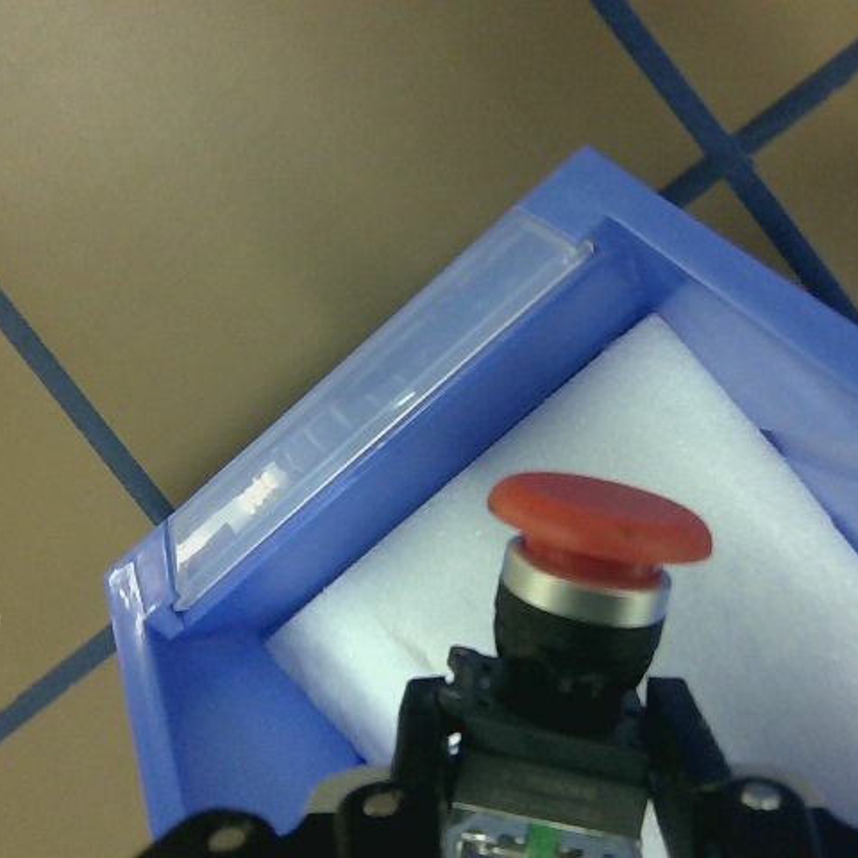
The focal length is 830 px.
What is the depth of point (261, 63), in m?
0.292
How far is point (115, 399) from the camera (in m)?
0.310
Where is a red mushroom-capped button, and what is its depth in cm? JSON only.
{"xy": [592, 531], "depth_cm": 14.4}
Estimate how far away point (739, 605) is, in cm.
27.9
